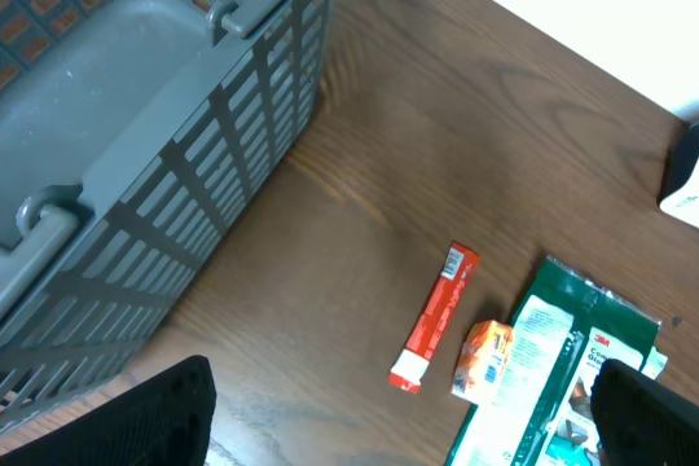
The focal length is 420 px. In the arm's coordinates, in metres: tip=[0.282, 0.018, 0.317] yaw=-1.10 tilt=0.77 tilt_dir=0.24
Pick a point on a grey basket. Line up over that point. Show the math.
Grey basket: at (177, 174)
Where the gripper would land: (331, 362)
Offset right in the image ≈ -0.098 m
Offset up in the image ≈ 0.099 m
Image right, in the arm's axes = (cos(yaw), sin(yaw)) = (cos(-1.10), sin(-1.10)) = (0.454, -0.891)
Image up, in the arm's axes = (-sin(yaw), cos(yaw)) = (0.891, 0.454)
Move = offset right × image right + offset up × image up = -0.098 × (0.454, -0.891) + 0.099 × (0.891, 0.454) = (0.044, 0.132) m
New position = tip + move = (0.282, 0.018) + (0.044, 0.132) = (0.326, 0.150) m
Length of the move = √(0.044² + 0.132²) = 0.139 m
Lined up before the move (within 0.02 m)? 0.139 ≥ 0.02, so no
